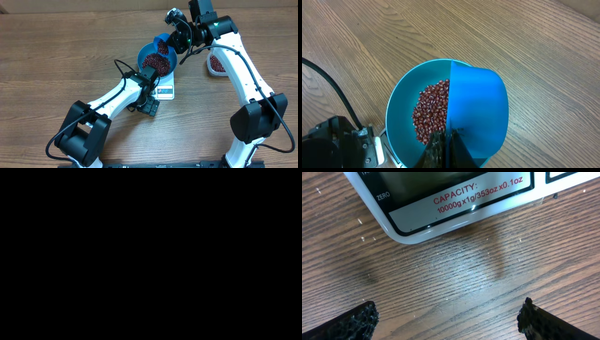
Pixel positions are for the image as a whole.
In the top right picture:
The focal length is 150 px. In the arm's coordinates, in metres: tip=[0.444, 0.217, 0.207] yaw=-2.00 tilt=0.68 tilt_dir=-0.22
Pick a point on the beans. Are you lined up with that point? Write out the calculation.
Beans: pixel (432, 112)
Where the gripper would land if it went straight down: (467, 125)
Gap right in the picture ≈ -0.056 m
Gap up in the picture ≈ 0.023 m
Picture right, in the arm's axes = (cos(yaw), sin(yaw)) = (cos(-2.00), sin(-2.00)) = (-0.416, -0.909)
Picture up, in the arm's axes = (-sin(yaw), cos(yaw)) = (0.909, -0.416)
Move = gap right × picture right + gap up × picture up = -0.056 × (-0.416, -0.909) + 0.023 × (0.909, -0.416) = (0.044, 0.041) m
New position = tip + move = (0.444, 0.217) + (0.044, 0.041) = (0.488, 0.258) m
Distance to move = √(0.044² + 0.041²) = 0.060 m
Lined up (within 0.02 m)? 0.060 ≥ 0.02, so no
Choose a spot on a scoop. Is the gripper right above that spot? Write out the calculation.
Scoop: pixel (476, 109)
Where the gripper would land if it went straight down: (467, 125)
Gap right in the picture ≈ 0.017 m
Gap up in the picture ≈ 0.018 m
Picture right, in the arm's axes = (cos(yaw), sin(yaw)) = (cos(-2.00), sin(-2.00)) = (-0.416, -0.909)
Picture up, in the arm's axes = (-sin(yaw), cos(yaw)) = (0.909, -0.416)
Move = gap right × picture right + gap up × picture up = 0.017 × (-0.416, -0.909) + 0.018 × (0.909, -0.416) = (0.009, -0.023) m
New position = tip + move = (0.444, 0.217) + (0.009, -0.023) = (0.453, 0.194) m
Distance to move = √(0.009² + (-0.023)²) = 0.025 m
Lined up (within 0.02 m)? 0.025 ≥ 0.02, so no
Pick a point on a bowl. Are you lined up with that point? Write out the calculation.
Bowl: pixel (402, 95)
Where the gripper would land if it went straight down: (467, 125)
Gap right in the picture ≈ -0.102 m
Gap up in the picture ≈ 0.049 m
Picture right, in the arm's axes = (cos(yaw), sin(yaw)) = (cos(-2.00), sin(-2.00)) = (-0.416, -0.909)
Picture up, in the arm's axes = (-sin(yaw), cos(yaw)) = (0.909, -0.416)
Move = gap right × picture right + gap up × picture up = -0.102 × (-0.416, -0.909) + 0.049 × (0.909, -0.416) = (0.087, 0.072) m
New position = tip + move = (0.444, 0.217) + (0.087, 0.072) = (0.531, 0.289) m
Distance to move = √(0.087² + 0.072²) = 0.113 m
Lined up (within 0.02 m)? 0.113 ≥ 0.02, so no
